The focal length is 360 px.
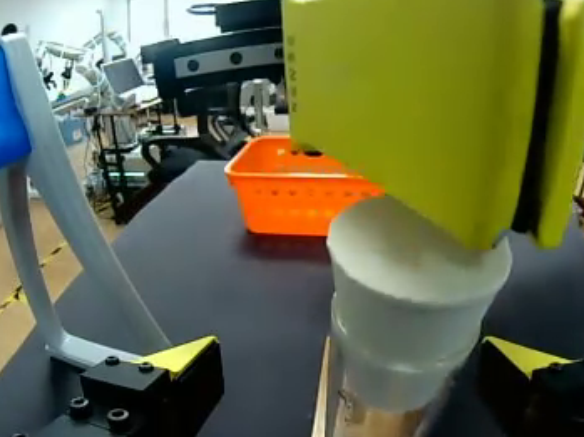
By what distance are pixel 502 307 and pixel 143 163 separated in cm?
249.1

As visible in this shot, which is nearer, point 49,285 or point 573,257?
point 573,257

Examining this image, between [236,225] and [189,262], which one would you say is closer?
[189,262]

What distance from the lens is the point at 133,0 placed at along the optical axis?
4868mm

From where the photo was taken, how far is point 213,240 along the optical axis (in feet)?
1.50

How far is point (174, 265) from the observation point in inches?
16.20

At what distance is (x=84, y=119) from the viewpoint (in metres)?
4.03

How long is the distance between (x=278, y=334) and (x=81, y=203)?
206mm

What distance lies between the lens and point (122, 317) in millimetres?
211

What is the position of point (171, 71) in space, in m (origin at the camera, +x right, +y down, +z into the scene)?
(-0.043, -0.050, 0.110)

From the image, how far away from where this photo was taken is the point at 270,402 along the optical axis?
0.827ft

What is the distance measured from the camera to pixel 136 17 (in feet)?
16.47

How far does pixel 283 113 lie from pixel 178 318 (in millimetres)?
2310

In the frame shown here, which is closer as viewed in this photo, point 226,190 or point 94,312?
point 94,312

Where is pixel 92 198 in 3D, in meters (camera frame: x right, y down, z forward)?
(-1.575, -0.147, 2.478)

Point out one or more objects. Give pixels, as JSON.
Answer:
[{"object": "white stopper", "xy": [407, 297]}]

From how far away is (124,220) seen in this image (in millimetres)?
2127

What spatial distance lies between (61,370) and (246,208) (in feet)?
0.95
